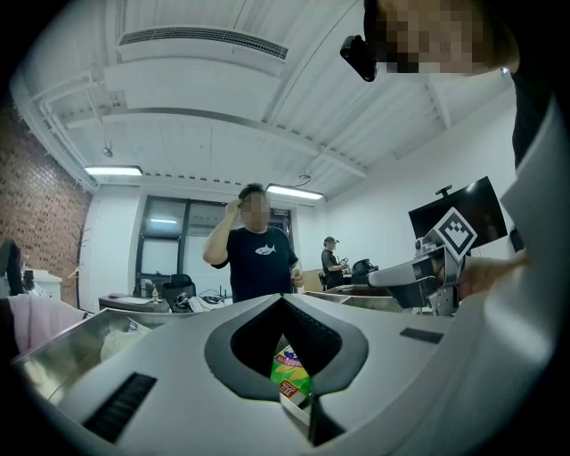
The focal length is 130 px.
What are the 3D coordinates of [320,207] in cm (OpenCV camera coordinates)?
(106.5, -61.4, 393.1)

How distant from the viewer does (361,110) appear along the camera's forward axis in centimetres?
135.9

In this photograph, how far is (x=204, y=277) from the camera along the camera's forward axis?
95.70 inches

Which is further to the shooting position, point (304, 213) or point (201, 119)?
point (304, 213)

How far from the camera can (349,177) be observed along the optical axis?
3025 mm

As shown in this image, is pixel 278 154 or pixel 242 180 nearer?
pixel 278 154

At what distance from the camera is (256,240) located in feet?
2.715

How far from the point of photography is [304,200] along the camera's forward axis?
3.794 meters

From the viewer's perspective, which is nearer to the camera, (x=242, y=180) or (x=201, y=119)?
(x=201, y=119)

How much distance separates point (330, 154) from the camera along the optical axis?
6.857ft

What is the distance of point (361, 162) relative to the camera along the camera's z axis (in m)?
2.505

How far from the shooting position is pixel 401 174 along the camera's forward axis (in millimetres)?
2059

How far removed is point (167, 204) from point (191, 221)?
0.695 metres

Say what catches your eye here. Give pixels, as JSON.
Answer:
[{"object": "packet", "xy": [291, 373]}]

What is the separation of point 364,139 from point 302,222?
2399 mm

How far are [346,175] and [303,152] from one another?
54.08 inches

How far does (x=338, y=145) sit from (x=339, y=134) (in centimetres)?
36.8

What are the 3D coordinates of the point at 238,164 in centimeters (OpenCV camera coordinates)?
(-86.4, -117.8, 229.3)
